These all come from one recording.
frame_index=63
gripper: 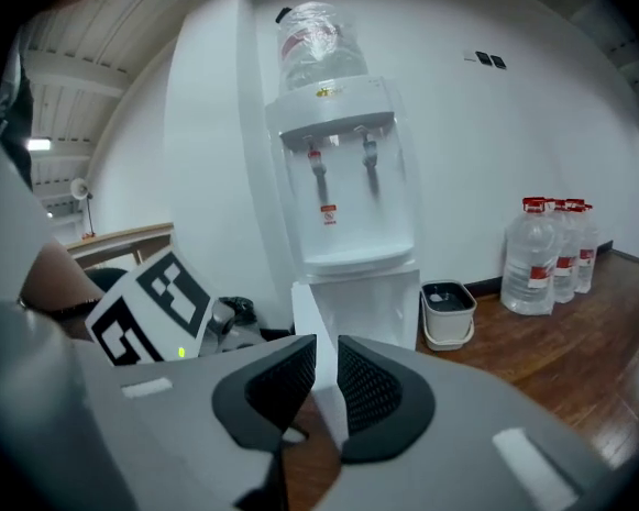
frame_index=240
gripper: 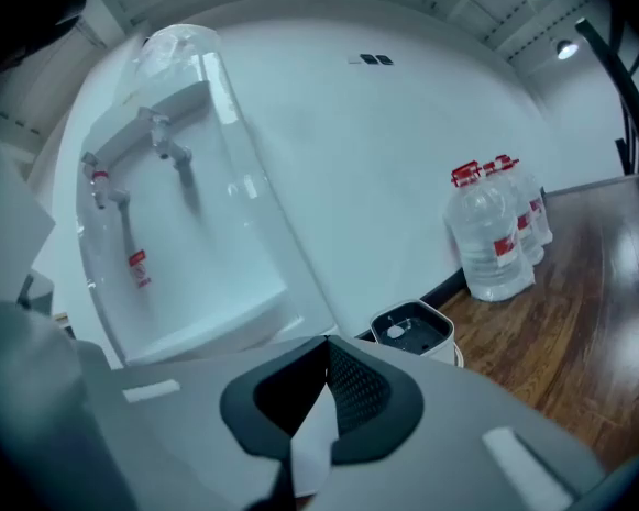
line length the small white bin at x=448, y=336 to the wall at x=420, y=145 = 78.9 cm
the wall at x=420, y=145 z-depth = 60.6 cm
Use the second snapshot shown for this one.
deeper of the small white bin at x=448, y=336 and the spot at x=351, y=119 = the spot at x=351, y=119
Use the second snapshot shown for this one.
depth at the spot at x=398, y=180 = 58.4 cm
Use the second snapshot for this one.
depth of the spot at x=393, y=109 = 58.6 cm
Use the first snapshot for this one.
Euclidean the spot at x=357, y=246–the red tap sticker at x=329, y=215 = 9.4 cm
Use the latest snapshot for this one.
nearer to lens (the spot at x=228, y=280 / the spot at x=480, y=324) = the spot at x=228, y=280
